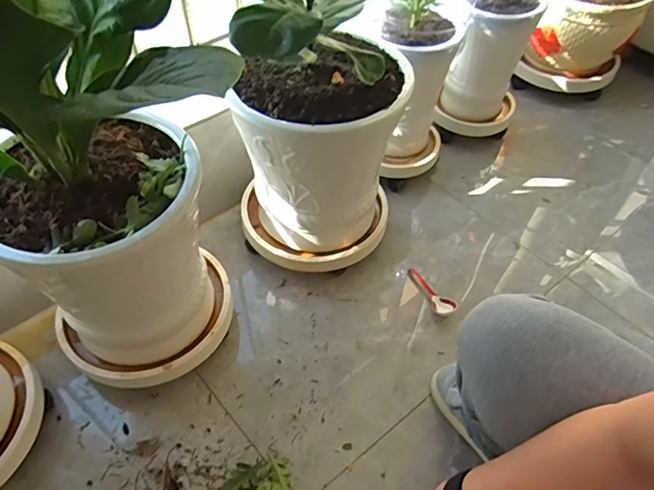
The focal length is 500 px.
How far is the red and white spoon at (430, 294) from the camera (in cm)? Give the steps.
Edge pixels: (407, 271), (455, 311)
True size parallel to the image plane ≈ 14.6 cm
Size in the image = √((455 − 407)² + (311 − 271)²) = 62 px
Depth = focal length × true size ÷ size in the image = 500 × 14.6 ÷ 62 = 117.7 cm
